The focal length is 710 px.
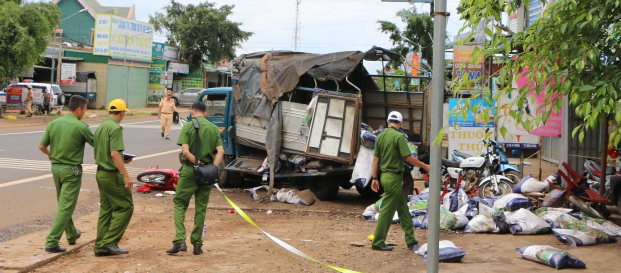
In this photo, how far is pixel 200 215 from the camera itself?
26.7 ft

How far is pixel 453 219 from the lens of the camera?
1040cm

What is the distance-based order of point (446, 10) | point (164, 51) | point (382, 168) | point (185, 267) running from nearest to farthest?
point (446, 10), point (185, 267), point (382, 168), point (164, 51)

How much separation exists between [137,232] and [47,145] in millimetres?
2079

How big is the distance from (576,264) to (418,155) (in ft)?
17.5

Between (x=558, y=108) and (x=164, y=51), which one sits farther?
(x=164, y=51)

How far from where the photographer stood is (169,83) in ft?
188

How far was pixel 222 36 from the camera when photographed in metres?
60.5

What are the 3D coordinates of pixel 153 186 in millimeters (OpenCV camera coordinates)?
(-2998, 966, 13664)

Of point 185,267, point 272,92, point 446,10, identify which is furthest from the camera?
point 272,92

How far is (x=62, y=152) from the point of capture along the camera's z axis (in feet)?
25.7

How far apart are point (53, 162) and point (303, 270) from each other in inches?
118

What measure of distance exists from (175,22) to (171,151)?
4075cm

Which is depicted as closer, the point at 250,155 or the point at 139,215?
the point at 139,215

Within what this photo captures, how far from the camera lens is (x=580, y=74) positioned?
4173mm

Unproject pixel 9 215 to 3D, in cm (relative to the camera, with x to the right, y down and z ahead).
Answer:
(-435, 115, 1038)

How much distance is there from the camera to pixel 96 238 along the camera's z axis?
8.11 m

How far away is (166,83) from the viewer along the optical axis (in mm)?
54776

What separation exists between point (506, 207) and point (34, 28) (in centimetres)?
2704

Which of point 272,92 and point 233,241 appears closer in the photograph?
point 233,241

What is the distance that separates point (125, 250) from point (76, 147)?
4.23ft

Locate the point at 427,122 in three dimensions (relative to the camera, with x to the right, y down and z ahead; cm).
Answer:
(226, -27, 1361)

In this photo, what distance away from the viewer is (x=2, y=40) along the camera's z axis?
3051 cm
